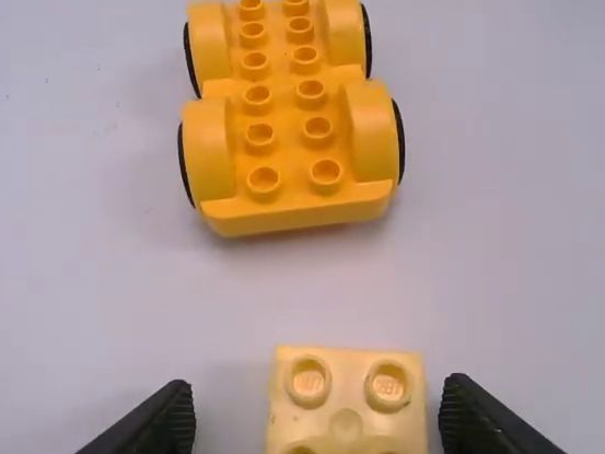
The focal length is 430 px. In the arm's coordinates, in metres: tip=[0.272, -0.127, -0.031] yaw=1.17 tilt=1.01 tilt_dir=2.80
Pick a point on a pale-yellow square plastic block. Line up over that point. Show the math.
Pale-yellow square plastic block: pixel (346, 444)
Going straight down, the gripper lands at: (318, 400)
Gap right in the picture ≈ 0.007 m
Gap up in the picture ≈ -0.010 m
Picture right, in the arm's axes = (cos(yaw), sin(yaw)) = (cos(1.17), sin(1.17)) = (0.390, 0.921)
Picture up, in the arm's axes = (-sin(yaw), cos(yaw)) = (-0.921, 0.390)
Move = gap right · picture right + gap up · picture up = 0.007 · (0.390, 0.921) + (-0.010) · (-0.921, 0.390) = (0.012, 0.003) m
Target = tip + move = (0.272, -0.127) + (0.012, 0.003) = (0.284, -0.124) m
Length of the move = √(0.012² + 0.003²) = 0.012 m
Lined up to begin with (within 0.02 m)? 0.012 < 0.02, so yes
